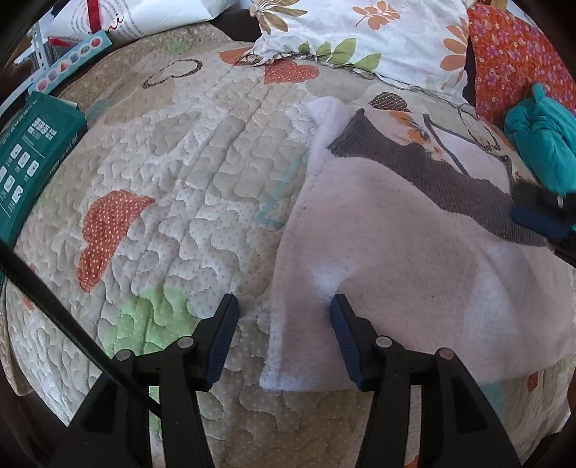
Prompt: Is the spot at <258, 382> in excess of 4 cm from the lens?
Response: yep

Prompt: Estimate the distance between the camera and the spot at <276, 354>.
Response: around 11.1 cm

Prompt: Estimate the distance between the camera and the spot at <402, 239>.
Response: around 13.2 cm

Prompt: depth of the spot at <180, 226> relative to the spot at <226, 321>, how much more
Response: around 5.0 cm

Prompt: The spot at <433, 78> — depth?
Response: around 24.3 cm

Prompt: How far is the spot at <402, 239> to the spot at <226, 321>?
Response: around 11.8 cm

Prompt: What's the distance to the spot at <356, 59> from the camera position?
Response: around 25.6 cm

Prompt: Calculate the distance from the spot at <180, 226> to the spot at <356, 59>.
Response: around 35.9 cm

